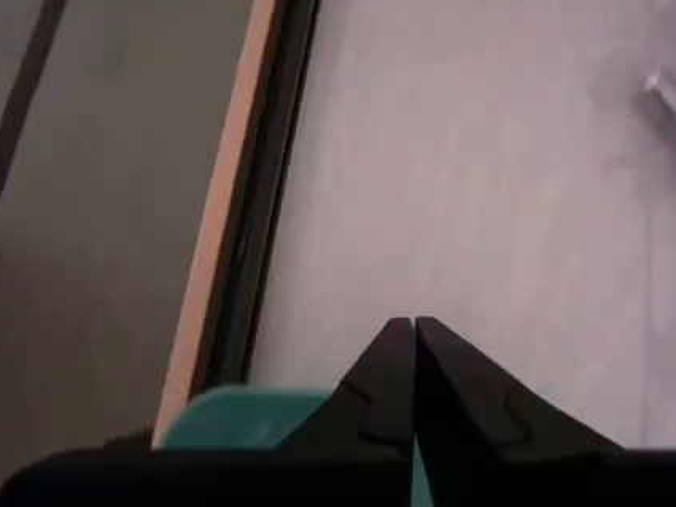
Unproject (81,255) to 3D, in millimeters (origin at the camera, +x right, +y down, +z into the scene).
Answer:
(-604, 4, 1240)

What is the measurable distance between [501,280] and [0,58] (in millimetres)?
1652

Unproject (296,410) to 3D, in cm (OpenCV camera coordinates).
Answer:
(-1.5, 5.9, 19.5)

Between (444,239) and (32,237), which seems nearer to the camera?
(444,239)

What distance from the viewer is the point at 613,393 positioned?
213mm

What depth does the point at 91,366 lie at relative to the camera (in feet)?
3.83

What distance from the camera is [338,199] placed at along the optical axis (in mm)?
257

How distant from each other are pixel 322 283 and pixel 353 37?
0.14m

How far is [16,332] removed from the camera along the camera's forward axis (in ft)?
4.02

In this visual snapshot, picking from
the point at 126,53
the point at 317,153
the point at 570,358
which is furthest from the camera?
the point at 126,53

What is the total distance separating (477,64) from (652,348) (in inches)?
6.27

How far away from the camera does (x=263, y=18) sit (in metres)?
0.28

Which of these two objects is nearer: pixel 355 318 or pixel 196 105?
pixel 355 318

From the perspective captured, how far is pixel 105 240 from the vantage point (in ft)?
4.06

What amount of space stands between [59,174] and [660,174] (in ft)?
4.51

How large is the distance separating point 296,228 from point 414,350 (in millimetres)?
176

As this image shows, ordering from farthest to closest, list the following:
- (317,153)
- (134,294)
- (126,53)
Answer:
(126,53) > (134,294) > (317,153)

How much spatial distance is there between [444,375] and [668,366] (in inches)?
7.30

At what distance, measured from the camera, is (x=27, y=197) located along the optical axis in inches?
51.37

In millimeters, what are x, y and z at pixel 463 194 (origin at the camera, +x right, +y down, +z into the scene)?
(61, -28, 246)

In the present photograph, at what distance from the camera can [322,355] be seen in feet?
0.79

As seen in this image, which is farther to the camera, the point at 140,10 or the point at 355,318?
the point at 140,10

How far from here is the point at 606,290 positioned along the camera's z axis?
8.79 inches
